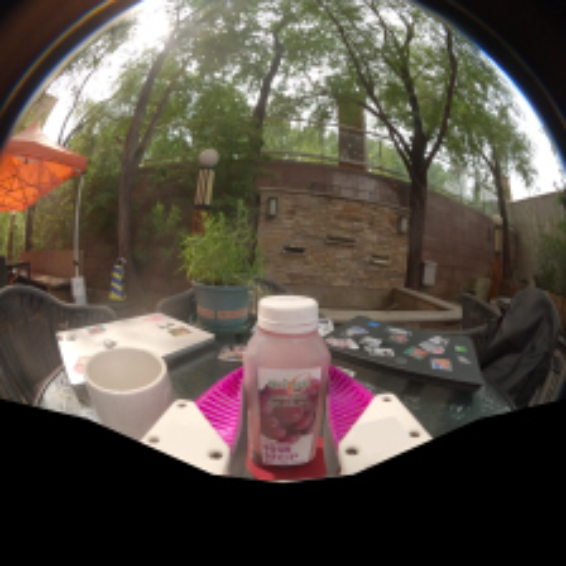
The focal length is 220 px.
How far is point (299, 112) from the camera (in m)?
2.81
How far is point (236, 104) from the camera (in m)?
2.37
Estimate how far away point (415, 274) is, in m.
3.29
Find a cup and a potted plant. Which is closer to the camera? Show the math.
Cup: at (125, 377), depth ≈ 16.1 cm
Potted plant: at (221, 266), depth ≈ 46.8 cm
Compare the depths: 16.1 < 46.8
Closer to the camera: cup
